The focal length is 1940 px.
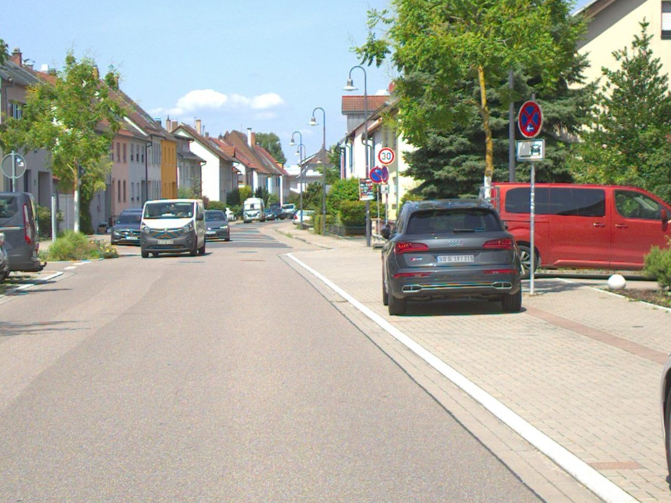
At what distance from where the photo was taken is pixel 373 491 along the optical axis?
34.9 ft

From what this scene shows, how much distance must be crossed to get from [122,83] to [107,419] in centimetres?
5281

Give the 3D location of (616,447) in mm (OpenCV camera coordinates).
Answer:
(1798, 1252, 12498)

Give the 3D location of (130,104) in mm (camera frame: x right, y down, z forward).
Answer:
(-6899, -4936, 65085)

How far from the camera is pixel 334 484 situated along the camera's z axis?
35.9ft

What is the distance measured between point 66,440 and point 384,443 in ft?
6.97

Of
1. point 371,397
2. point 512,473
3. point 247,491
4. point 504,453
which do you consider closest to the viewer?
point 247,491

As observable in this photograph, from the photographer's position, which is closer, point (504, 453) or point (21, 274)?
point (504, 453)

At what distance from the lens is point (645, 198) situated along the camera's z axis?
37.7 metres

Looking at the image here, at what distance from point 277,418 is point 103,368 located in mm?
4647

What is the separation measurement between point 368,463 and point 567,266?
26.3 m

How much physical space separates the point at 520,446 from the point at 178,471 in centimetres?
261

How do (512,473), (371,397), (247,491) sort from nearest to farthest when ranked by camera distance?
(247,491) < (512,473) < (371,397)

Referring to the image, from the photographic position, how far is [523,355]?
65.7 feet

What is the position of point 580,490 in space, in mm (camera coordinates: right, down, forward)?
(1371, 1325, 10892)

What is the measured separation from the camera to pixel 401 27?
3357cm

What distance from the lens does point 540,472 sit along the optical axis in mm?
11555

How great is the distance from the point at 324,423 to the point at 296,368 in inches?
185

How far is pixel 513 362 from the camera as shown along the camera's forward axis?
63.3 ft

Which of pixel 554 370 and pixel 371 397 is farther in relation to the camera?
pixel 554 370

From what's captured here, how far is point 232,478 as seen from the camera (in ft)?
36.3

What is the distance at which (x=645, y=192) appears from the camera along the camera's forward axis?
37903 mm

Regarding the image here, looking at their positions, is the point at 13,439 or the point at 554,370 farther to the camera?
the point at 554,370
